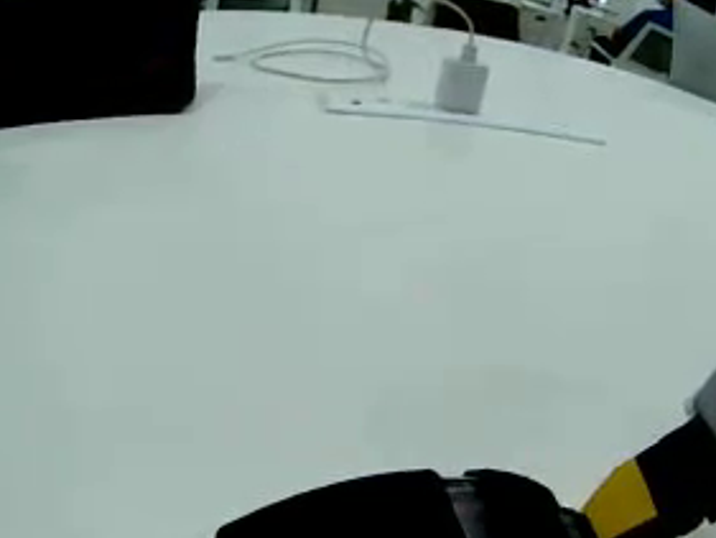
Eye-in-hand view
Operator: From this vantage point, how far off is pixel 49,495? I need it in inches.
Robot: About 5.7in from the camera.
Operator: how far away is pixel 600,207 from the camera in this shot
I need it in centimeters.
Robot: 37.7cm.
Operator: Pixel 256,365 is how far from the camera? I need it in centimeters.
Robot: Pixel 256,365 sits about 20.4cm away.
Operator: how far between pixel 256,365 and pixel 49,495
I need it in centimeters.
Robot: That's roughly 9.3cm.
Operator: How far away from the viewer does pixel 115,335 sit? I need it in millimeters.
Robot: Approximately 207mm.
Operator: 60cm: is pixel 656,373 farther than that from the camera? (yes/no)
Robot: No
